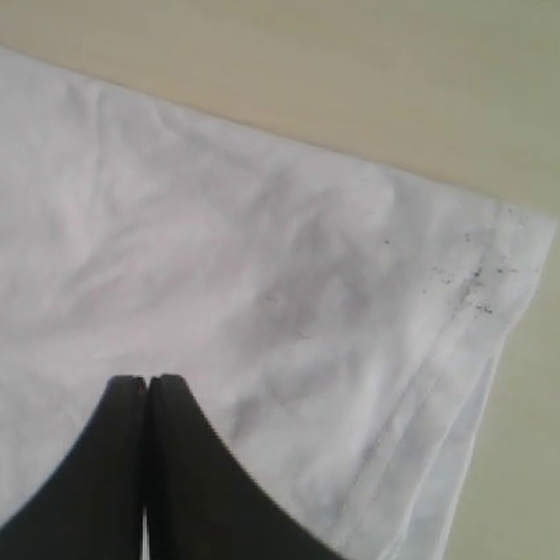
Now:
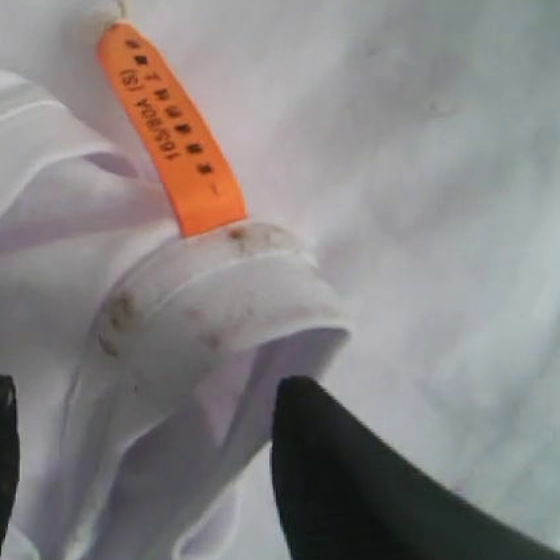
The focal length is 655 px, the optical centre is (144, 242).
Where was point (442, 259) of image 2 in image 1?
[233, 391]
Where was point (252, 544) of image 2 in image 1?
out of view
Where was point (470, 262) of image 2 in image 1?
[247, 395]
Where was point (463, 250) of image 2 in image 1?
[244, 387]
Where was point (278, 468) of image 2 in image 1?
on the gripper
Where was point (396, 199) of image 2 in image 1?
[214, 354]
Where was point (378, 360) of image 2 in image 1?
hidden
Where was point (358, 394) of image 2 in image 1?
hidden
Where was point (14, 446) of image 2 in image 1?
on the gripper
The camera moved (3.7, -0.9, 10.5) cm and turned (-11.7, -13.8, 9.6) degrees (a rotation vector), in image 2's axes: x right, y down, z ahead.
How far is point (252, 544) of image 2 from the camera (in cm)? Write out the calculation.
Same point in image 1: out of view, so can't triangulate
Depth ≈ 16.7 cm
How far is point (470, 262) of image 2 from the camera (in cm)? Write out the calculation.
Same point in image 1: (247, 395)
Lens distortion: small
Without the rotation = (247, 395) rotated by (11.7, 13.8, -9.6) degrees = (428, 231)
Parallax in x = 428 − 470 = -42 px
Pixels from centre = 428 − 144 = 284 px
Depth = (focal length × move right − pixels from centre × move ahead) ÷ parallax = (655 × 3.7 − 284 × 10.5) ÷ (-42) = (2423.5 − 2982) ÷ (-42) = -558.5 ÷ (-42) = 13.3 cm
